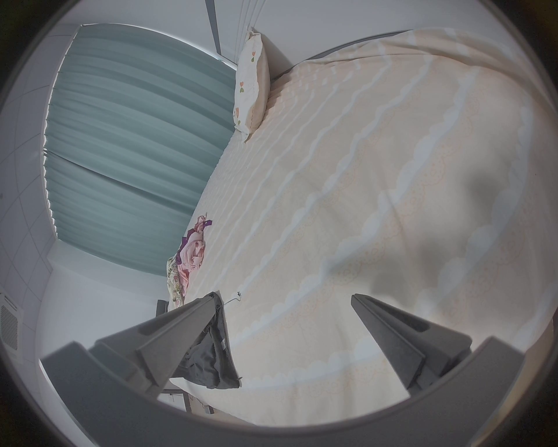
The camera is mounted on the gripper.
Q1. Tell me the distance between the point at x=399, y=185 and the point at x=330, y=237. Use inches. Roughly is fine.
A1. Roughly 3 inches.

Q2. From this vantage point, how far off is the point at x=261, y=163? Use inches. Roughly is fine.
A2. Roughly 14 inches.

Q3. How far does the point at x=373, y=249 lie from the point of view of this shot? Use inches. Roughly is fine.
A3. Roughly 4 inches.

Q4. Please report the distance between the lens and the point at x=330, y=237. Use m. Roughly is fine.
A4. Roughly 0.15 metres.

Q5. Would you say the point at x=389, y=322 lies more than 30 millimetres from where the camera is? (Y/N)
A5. Y.

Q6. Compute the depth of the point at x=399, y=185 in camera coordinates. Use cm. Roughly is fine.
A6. Roughly 10 centimetres.

